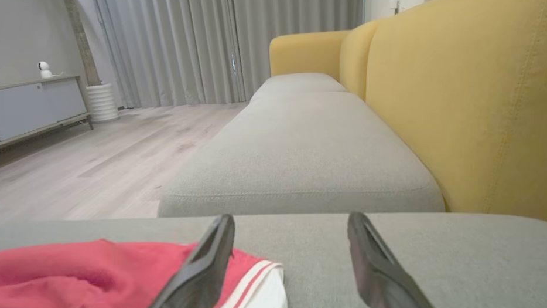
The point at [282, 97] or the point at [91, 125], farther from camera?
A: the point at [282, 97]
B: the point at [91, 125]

B

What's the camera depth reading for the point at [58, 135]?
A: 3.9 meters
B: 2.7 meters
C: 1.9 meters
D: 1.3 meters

B

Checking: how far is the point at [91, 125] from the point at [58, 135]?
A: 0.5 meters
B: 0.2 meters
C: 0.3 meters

C

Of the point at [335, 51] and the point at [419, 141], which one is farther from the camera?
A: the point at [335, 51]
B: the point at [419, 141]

A

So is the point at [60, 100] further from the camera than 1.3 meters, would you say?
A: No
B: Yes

B

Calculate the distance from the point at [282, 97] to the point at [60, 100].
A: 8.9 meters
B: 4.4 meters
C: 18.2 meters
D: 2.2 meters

D

